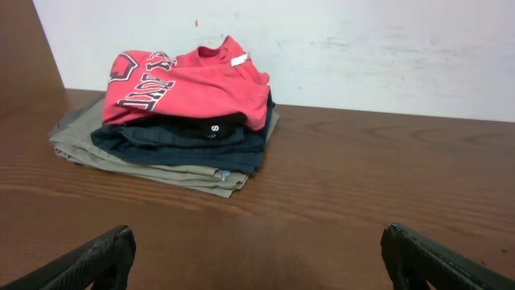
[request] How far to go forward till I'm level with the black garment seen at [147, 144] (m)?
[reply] 0.242 m.
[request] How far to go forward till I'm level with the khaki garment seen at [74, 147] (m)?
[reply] 0.264 m.
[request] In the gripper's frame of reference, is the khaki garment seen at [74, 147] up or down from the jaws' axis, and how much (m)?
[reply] Down by 0.096 m.
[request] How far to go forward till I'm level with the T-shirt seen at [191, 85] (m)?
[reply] 0.287 m.
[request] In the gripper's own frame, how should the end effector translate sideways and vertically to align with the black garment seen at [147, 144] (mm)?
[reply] Left by 149 mm, then down by 80 mm.
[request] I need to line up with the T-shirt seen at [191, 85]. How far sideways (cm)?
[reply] Left by 9.2 cm.
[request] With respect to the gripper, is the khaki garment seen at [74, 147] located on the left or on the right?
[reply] Left.
